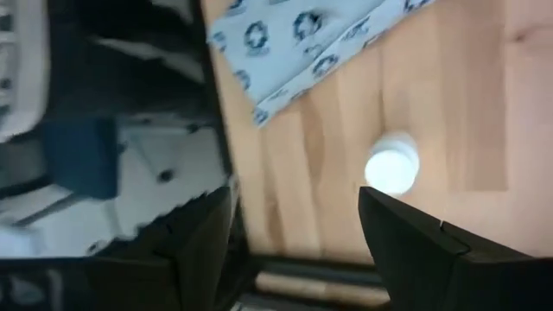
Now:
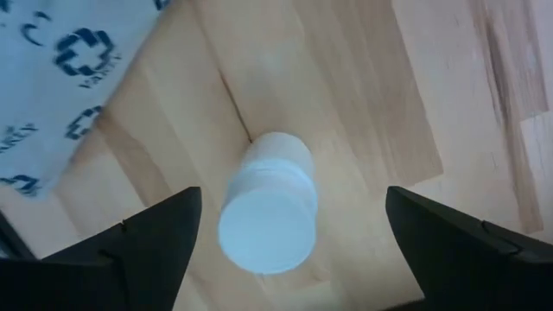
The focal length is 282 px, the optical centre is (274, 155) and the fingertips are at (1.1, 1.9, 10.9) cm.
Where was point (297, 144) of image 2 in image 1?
[412, 141]
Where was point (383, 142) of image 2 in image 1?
[469, 156]
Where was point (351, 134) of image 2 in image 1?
[448, 145]
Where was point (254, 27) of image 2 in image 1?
[411, 69]
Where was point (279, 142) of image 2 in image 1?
[403, 136]
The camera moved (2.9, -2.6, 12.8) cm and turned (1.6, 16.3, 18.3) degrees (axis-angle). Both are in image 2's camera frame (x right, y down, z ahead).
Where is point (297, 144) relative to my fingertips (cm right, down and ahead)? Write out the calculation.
Match in image 1: (412, 141)
Lens distortion: small
With the camera's turn undone = (412, 141) rotated by (-1.6, -16.3, -18.3) degrees = (315, 123)
Parallax in y = 123 - 144 = -21 px
Pixels from centre = 123 - 155 = -32 px
Depth = (focal length * move down - pixels from centre * move ahead) / parallax = (282 * (-2.6) - (-32) * 12.8) / (-21) = (-733.2 - (-409.6)) / (-21) = -323.6 / (-21) = 15.4 cm
Right of the camera = (x - centre x) * depth / focal length = (297 - 274) * 15.4 / 282 = 1.3 cm
Down from the camera = (y - centre y) * depth / focal length = (144 - 155) * 15.4 / 282 = -0.6 cm
Offset = (right, down, depth) - fingertips = (1.3, -0.6, 15.4) - (1.1, 1.9, 10.9) = (0.2, -2.5, 4.5) cm
Would the fingertips close on that exact spot? no
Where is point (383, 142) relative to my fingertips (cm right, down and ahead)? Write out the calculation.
Match in image 1: (469, 156)
Lens distortion: small, but the shift is too small to rely on once the turn is undone
Depth by eye ~ 15.7 cm
Right of the camera = (x - centre x) * depth / focal length = (383 - 274) * 15.7 / 282 = 6.1 cm
Down from the camera = (y - centre y) * depth / focal length = (142 - 155) * 15.7 / 282 = -0.7 cm
Offset = (right, down, depth) - fingertips = (6.1, -0.7, 15.7) - (1.1, 1.9, 10.9) = (5.0, -2.6, 4.8) cm
Would the fingertips close on that exact spot? no
